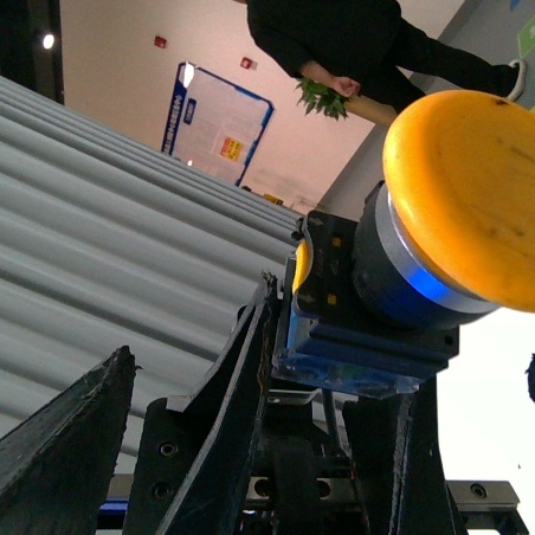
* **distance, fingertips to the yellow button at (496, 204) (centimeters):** 5
